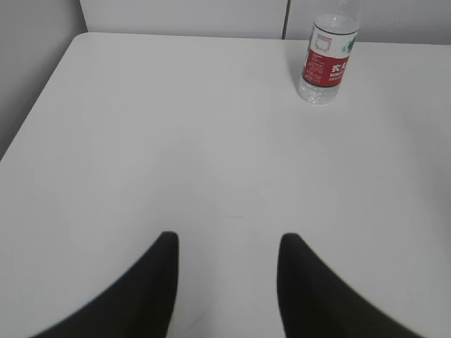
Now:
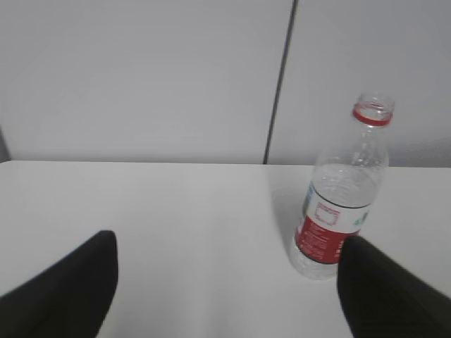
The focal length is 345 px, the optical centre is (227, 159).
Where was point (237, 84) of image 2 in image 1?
out of view
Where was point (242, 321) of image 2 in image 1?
[327, 128]
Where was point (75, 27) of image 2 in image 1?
out of view
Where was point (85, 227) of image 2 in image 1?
[221, 69]
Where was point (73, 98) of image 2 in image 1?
out of view
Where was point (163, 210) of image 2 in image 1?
[274, 67]
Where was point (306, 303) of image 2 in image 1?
[375, 127]
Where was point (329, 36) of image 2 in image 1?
out of view
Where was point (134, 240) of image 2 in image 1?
[254, 80]
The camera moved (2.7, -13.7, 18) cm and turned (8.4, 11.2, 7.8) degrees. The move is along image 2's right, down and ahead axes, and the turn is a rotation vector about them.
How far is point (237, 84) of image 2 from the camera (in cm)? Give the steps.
Match in image 1: out of view, so can't triangulate
Estimated depth: about 51.7 cm
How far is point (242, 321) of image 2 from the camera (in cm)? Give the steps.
Match in image 1: (327, 128)
Lens distortion: small
Without the rotation = (327, 128) rotated by (-8.4, -11.2, -7.8) degrees = (255, 171)
Disparity in y = 171 - 321 = -150 px
Pixels from centre = 171 - 159 = 12 px
Depth = (focal length * move down - pixels from centre * move ahead) / disparity = (345 * (-13.7) - 12 * 18) / (-150) = (-4726.5 - 216) / (-150) = -4942.5 / (-150) = 33.0 cm
